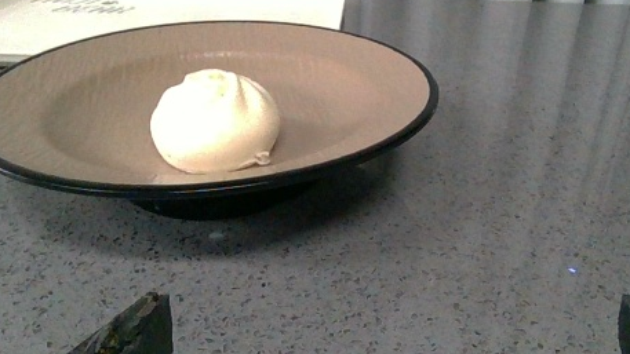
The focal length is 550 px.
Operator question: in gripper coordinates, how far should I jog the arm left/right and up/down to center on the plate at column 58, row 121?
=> Left 14.3 centimeters, down 3.4 centimeters.
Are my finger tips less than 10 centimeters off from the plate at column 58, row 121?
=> No.
